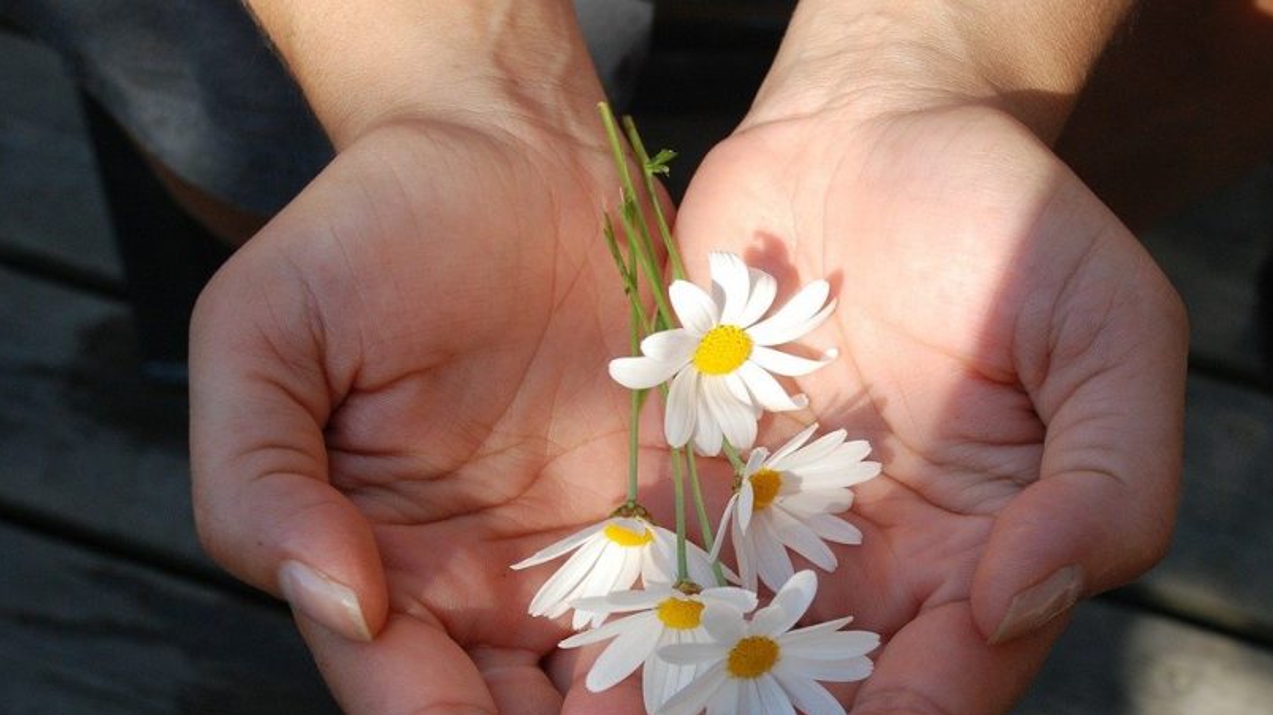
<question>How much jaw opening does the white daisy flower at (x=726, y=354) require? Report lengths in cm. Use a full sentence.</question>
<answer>Measured across, the white daisy flower at (x=726, y=354) comes to 4.3 cm.</answer>
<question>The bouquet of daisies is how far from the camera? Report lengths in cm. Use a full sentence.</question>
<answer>The camera is separated from the bouquet of daisies by 50.2 cm.</answer>
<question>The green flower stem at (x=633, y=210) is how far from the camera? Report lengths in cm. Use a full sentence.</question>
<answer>The distance from the camera to the green flower stem at (x=633, y=210) comes out to 52.8 cm.</answer>
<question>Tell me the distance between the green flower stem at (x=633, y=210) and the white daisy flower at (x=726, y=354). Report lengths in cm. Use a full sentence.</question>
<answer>The distance from the green flower stem at (x=633, y=210) to the white daisy flower at (x=726, y=354) is 3.9 cm.</answer>
